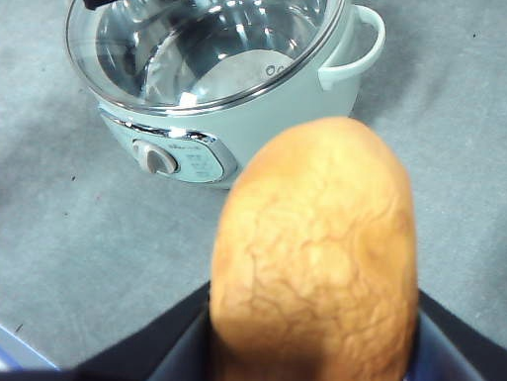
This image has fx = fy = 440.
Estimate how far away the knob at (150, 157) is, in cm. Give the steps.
Actual span ~ 3.7 cm
Edge pixels: (133, 149), (175, 170)
Span in pixels = sqrt((175 - 133)**2 + (170 - 149)**2) = 47 px
Distance = focal length * actual span / span in pixels = 440 * 3.7 / 47 = 34.6 cm
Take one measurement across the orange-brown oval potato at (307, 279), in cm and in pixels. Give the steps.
Actual span ~ 4.5 cm
Edge pixels: (212, 279), (415, 281)
Span in pixels = sqrt((415 - 212)**2 + (281 - 279)**2) = 203 px
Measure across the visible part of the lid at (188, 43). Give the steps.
Actual span ~ 21.4 cm
Edge pixels: (75, 63), (337, 19)
Span in pixels = sqrt((337 - 75)**2 + (63 - 19)**2) = 266 px
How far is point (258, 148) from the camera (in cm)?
36.8
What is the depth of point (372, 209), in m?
0.095
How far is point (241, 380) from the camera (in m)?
0.091
